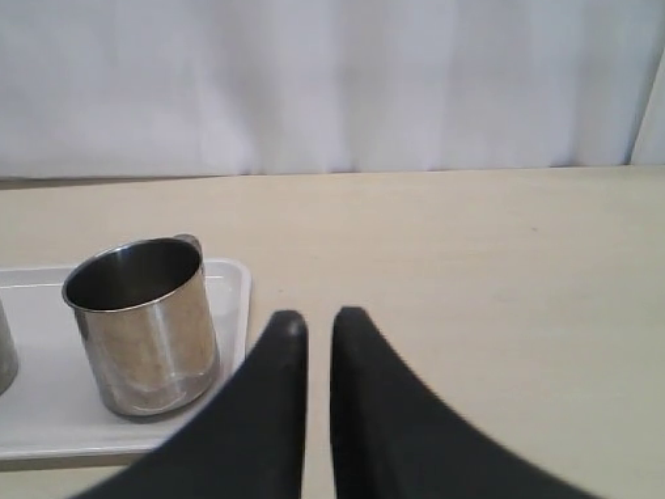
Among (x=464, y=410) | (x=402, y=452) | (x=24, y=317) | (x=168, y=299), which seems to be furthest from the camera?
(x=24, y=317)

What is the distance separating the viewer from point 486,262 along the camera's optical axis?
1.805 feet

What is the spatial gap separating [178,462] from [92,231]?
0.579m

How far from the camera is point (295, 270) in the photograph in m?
0.542

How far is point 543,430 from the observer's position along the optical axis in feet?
1.283

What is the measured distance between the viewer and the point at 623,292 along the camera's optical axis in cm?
51.3

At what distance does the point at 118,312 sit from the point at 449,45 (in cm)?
44.0

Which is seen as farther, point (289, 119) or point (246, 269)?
point (289, 119)

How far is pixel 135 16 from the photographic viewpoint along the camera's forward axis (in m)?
0.608

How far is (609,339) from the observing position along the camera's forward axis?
46.4cm

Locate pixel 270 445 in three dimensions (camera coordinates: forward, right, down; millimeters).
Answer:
(71, -7, 21)

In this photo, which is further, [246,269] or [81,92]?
[81,92]

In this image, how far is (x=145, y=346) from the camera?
362mm

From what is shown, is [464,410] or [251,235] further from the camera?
[251,235]

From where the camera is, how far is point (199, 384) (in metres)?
0.403

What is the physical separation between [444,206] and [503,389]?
0.259 metres

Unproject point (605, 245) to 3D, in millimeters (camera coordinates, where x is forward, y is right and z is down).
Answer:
(576, 235, -4)

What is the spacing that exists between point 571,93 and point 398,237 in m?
0.255

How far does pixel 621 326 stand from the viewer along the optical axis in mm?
477

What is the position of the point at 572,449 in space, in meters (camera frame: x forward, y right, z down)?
(0.379, 0.133, 0.111)

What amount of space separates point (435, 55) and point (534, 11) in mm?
100

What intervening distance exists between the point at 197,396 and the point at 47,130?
0.401 metres

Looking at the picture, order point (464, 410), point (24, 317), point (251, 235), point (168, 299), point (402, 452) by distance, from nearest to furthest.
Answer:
point (402, 452) < point (168, 299) < point (464, 410) < point (24, 317) < point (251, 235)
